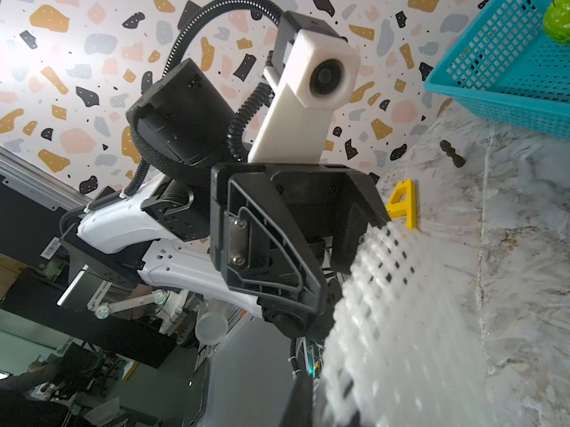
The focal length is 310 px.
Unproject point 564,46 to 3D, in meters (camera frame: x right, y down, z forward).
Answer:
(0.434, -0.243, 0.422)

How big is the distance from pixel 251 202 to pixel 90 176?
0.701 meters

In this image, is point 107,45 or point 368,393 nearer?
point 368,393

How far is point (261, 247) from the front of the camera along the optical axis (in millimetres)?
176

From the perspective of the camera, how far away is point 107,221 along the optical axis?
1.284ft

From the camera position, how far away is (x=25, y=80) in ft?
2.131

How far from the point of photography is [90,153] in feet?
2.328

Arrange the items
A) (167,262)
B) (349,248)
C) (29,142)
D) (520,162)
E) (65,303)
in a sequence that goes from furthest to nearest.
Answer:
(65,303) → (29,142) → (167,262) → (520,162) → (349,248)

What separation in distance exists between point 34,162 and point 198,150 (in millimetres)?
648

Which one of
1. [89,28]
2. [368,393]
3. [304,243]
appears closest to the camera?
[368,393]

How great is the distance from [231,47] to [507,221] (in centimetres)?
57.1

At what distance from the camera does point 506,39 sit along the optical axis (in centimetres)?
47.9

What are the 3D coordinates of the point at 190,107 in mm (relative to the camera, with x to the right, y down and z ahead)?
(-65, -69, 227)

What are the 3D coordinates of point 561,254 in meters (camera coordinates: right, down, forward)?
(0.294, 0.041, 0.291)

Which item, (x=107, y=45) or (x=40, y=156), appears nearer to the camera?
(x=107, y=45)

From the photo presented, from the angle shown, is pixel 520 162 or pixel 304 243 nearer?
pixel 304 243

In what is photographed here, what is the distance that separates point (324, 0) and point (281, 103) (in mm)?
546

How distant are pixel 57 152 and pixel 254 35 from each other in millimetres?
465

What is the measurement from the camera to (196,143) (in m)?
0.239

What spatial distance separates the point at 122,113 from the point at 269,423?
2.055ft

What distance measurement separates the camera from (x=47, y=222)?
0.844 meters

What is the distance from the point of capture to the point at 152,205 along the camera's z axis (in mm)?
318

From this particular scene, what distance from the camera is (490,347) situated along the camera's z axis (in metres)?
0.307
